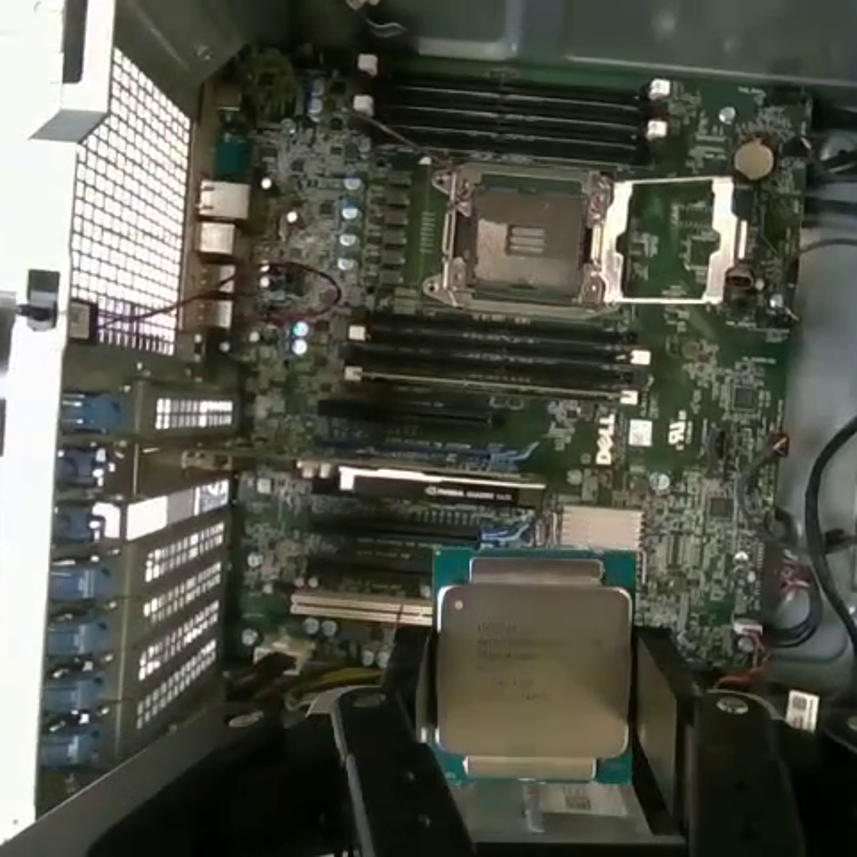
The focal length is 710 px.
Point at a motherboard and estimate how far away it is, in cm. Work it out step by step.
Location: (515, 316)
Opposite edges: (229, 353), (782, 383)
Size in the image = √((782 − 229)² + (383 − 353)²) = 554 px
Real size ≈ 29.0 cm
Depth = focal length × real size ÷ size in the image = 710 × 29.0 ÷ 554 = 37.2 cm
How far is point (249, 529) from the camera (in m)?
0.37
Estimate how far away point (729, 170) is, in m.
0.36
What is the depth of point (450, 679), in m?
0.16
